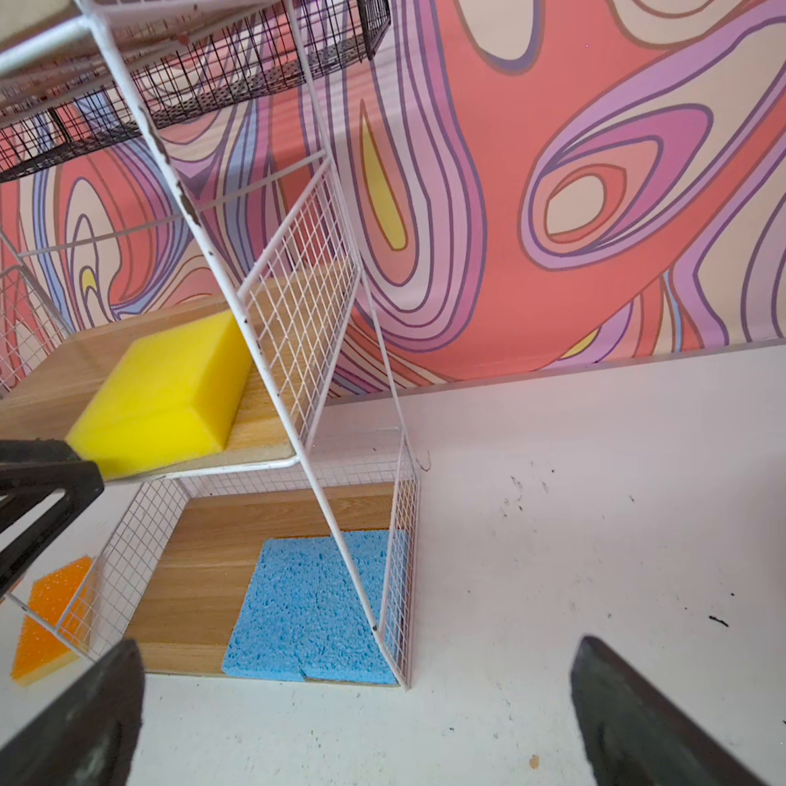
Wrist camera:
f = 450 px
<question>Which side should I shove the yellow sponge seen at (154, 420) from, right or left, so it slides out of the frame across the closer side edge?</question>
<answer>Right.</answer>
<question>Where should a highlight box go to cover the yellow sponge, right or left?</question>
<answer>Left.</answer>
